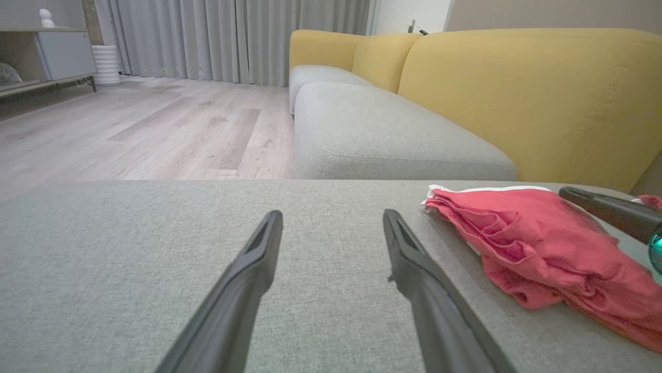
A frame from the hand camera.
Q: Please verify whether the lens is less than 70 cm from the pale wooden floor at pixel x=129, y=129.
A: no
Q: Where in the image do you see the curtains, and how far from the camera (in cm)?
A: x=233, y=37, 295 cm
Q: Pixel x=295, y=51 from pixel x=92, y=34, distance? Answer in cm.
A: Best guess: 187 cm.
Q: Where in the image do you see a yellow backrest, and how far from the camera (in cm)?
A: x=517, y=93, 71 cm
